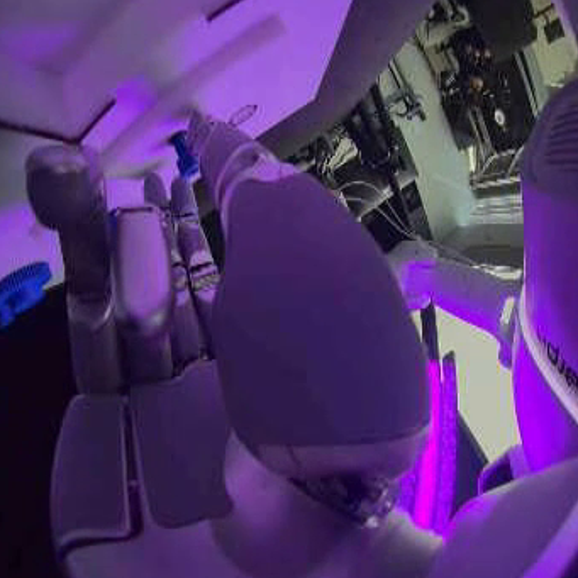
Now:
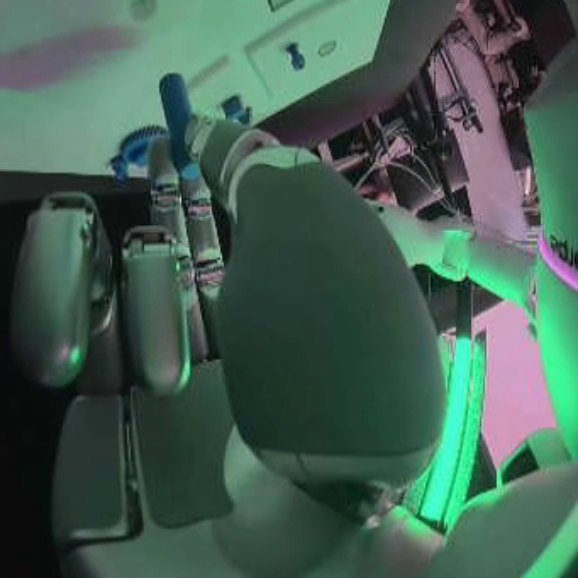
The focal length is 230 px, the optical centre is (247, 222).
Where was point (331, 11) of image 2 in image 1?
[240, 67]
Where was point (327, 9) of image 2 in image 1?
[232, 67]
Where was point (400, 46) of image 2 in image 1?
[351, 74]
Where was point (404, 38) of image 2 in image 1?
[356, 65]
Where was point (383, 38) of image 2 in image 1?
[330, 72]
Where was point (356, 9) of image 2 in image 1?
[288, 50]
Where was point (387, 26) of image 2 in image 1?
[335, 58]
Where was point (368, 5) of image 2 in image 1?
[308, 40]
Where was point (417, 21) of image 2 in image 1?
[376, 44]
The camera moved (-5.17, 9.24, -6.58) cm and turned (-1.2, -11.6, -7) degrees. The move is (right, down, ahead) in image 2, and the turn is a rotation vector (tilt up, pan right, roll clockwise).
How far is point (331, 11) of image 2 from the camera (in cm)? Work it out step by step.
In image 1: (240, 67)
Lens distortion: too large to triangulate
Depth by eye ≈ 16.9 cm
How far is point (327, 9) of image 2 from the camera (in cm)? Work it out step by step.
In image 1: (232, 67)
Lens distortion: too large to triangulate
Depth by eye ≈ 16.6 cm
